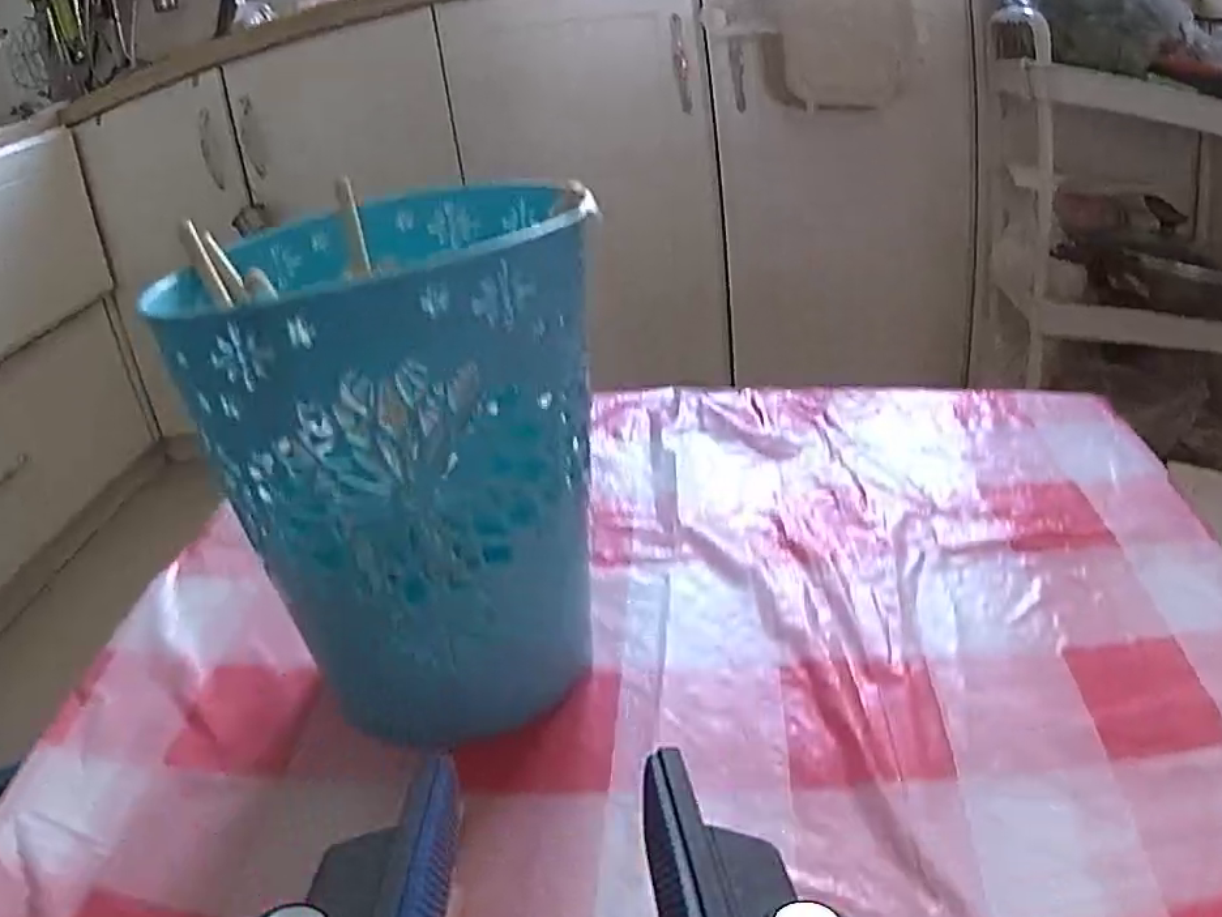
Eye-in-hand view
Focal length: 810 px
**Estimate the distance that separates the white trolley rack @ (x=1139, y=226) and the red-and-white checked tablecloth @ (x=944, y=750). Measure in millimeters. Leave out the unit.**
985

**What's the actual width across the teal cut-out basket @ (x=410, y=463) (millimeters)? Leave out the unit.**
108

